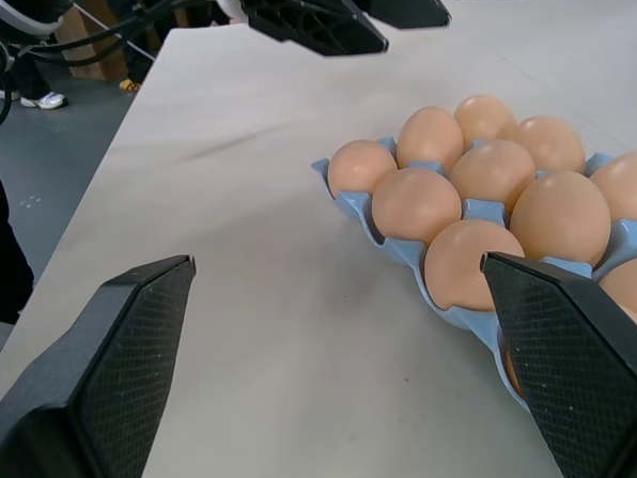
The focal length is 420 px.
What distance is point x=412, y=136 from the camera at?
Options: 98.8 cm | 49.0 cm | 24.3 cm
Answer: 24.3 cm
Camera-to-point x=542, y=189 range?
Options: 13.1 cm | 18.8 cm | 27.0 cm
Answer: 18.8 cm
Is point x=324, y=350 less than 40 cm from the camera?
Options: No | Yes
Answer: Yes
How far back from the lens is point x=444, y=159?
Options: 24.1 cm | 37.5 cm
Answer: 24.1 cm
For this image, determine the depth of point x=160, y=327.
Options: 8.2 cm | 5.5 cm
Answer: 8.2 cm
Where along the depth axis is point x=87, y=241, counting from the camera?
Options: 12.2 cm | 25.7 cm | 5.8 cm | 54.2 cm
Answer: 25.7 cm
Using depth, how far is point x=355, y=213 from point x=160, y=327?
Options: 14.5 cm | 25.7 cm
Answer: 14.5 cm
